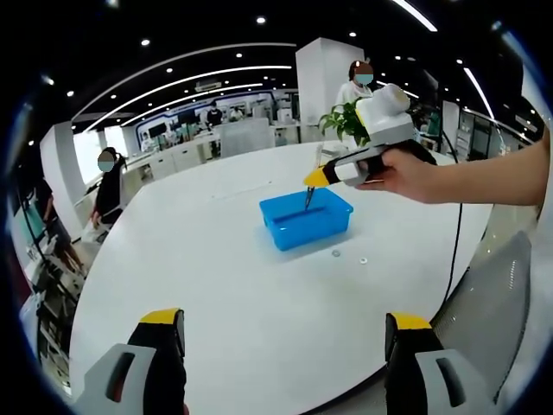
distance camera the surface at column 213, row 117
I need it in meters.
About 4.129 m

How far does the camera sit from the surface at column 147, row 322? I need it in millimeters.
About 62 mm

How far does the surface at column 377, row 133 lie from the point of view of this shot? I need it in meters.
About 0.184 m

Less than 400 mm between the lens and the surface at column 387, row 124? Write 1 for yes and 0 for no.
1

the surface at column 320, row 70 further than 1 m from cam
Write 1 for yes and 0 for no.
1

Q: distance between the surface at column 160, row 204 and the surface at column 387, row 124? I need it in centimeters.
About 74.8 cm

